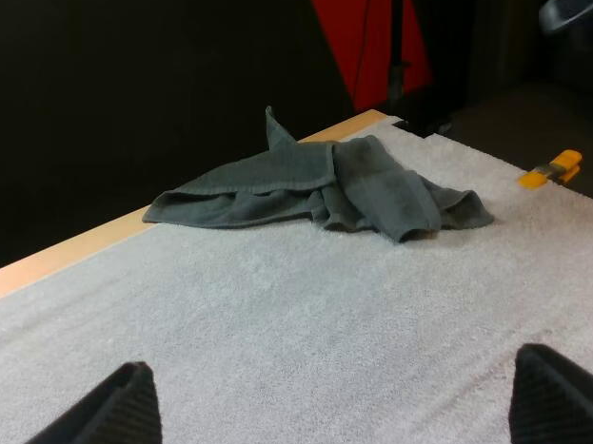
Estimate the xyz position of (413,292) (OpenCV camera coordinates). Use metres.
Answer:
(0.120, 0.072, 0.592)

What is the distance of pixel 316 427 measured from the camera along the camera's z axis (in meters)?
0.476

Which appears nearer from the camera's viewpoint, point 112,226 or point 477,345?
point 477,345

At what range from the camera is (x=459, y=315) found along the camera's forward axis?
1.836ft

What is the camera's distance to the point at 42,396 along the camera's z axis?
0.535 metres

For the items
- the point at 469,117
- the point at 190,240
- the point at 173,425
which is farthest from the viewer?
the point at 469,117

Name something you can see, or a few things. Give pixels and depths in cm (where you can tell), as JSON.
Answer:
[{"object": "red panel", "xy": [365, 42]}, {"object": "orange clip", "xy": [552, 168], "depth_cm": 79.3}]

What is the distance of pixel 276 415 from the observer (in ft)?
1.607

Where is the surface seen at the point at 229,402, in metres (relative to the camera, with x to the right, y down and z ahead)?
(-0.058, 0.158, 0.506)

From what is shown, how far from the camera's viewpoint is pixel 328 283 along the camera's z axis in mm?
618

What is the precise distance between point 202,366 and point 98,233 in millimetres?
285

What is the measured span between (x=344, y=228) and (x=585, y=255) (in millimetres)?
266

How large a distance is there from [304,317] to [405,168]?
0.314 metres

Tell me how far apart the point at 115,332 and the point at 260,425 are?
198mm

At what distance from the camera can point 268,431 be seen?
478mm

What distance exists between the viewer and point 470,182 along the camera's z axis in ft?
2.500

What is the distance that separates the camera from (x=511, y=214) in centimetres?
69.3
